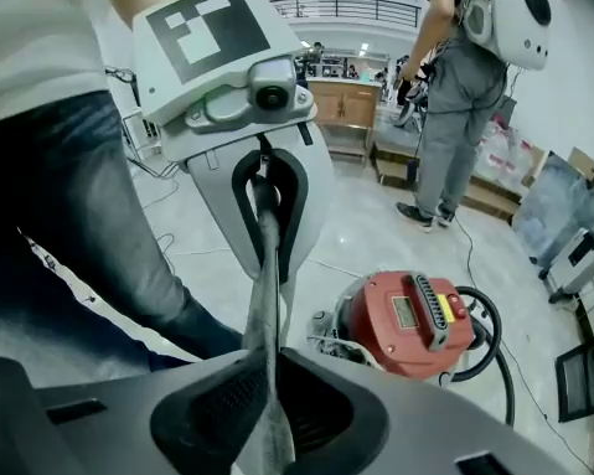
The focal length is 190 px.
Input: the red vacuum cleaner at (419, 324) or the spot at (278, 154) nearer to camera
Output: The spot at (278, 154)
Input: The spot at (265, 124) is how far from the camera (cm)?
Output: 11.4 centimeters
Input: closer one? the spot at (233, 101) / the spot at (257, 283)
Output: The spot at (233, 101)
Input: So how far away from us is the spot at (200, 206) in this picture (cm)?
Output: 130.0 centimeters
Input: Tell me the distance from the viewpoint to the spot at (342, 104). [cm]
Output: 147.3 centimeters
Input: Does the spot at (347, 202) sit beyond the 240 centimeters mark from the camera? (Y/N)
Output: N
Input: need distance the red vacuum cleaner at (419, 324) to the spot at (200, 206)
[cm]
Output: 144.3 centimeters
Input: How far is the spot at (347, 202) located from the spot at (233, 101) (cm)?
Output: 134.0 centimeters
